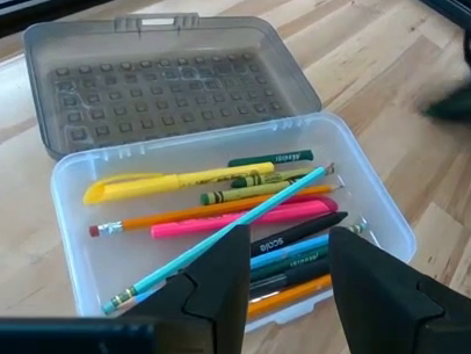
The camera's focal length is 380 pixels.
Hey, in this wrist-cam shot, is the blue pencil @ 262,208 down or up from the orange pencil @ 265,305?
up
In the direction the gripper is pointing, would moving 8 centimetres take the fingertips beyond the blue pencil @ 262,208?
no
